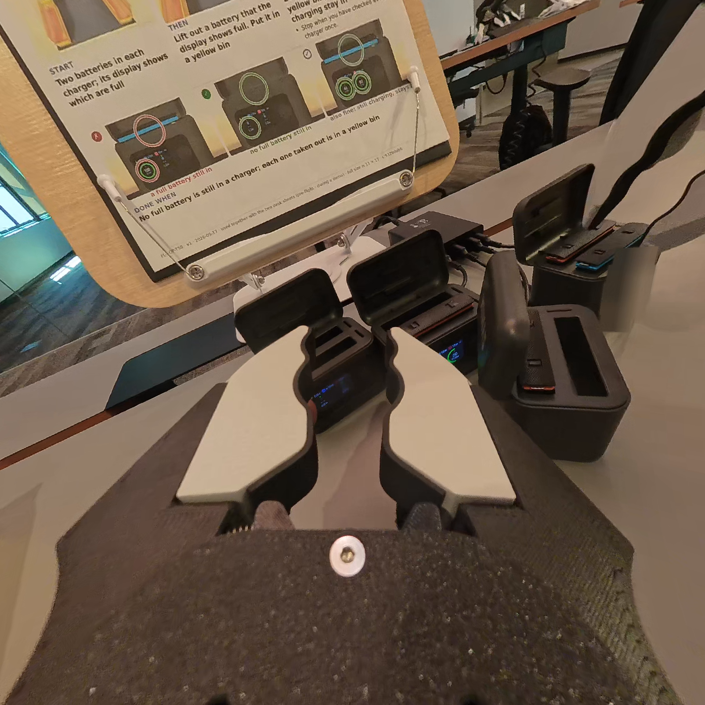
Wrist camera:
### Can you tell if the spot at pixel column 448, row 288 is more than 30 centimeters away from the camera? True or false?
False.

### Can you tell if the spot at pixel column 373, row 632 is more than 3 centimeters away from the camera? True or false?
True.

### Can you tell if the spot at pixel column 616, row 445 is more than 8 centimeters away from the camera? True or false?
True.

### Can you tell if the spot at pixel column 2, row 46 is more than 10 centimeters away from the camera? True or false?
True.

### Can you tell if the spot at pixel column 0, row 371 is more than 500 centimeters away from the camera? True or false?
False.

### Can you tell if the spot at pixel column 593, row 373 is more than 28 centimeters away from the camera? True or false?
False.

